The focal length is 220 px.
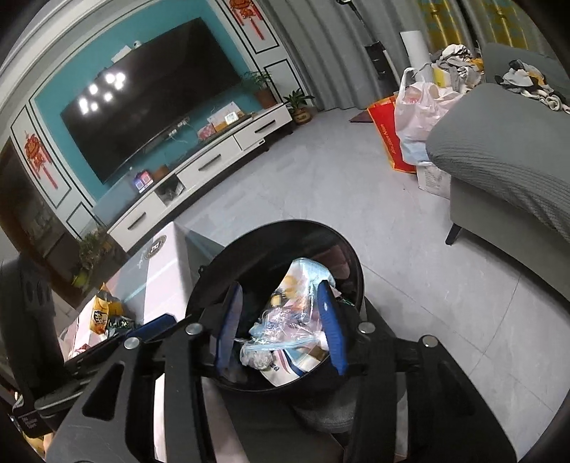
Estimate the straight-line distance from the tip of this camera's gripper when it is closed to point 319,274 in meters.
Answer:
0.155

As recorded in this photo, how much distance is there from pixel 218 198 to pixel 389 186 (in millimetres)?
1272

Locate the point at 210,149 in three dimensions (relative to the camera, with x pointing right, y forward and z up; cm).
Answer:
(-62.7, 172.9, 70.6)

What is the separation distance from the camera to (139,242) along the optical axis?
1.739 meters

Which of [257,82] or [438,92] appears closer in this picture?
[438,92]

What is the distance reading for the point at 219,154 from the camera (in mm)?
1786

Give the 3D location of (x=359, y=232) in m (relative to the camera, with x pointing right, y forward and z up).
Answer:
(0.289, 0.794, -0.007)

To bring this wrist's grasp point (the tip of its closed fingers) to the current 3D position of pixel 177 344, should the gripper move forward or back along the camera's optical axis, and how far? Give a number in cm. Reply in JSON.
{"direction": "back", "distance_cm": 6.3}

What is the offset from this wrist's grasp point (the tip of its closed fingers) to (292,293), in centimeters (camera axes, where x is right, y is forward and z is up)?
(1.2, 16.5, -5.0)

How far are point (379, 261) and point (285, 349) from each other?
53.5 centimetres

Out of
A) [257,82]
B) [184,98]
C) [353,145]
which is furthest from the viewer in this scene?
[257,82]

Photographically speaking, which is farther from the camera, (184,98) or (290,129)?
(290,129)

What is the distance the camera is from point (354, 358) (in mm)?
66

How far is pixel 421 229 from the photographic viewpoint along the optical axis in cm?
66.0

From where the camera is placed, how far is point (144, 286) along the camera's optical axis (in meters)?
0.374

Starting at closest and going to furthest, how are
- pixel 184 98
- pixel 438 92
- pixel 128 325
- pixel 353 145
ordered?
pixel 128 325 < pixel 438 92 < pixel 353 145 < pixel 184 98

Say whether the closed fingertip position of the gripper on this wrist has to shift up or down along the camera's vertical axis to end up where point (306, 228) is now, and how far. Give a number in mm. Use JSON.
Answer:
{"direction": "up", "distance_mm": 40}

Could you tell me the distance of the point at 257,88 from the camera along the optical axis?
190.2cm

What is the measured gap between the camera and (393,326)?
49.6cm

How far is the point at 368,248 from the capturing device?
2.370 feet

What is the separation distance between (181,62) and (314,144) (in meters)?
1.502

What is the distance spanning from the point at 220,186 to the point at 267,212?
2.803ft

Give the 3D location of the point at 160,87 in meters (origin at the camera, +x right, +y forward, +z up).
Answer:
(-1.127, 1.454, 1.314)

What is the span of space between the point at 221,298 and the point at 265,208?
3.172 ft

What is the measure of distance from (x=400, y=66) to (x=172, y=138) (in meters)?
2.064

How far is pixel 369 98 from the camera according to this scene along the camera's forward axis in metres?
1.683

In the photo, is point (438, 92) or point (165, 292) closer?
point (165, 292)
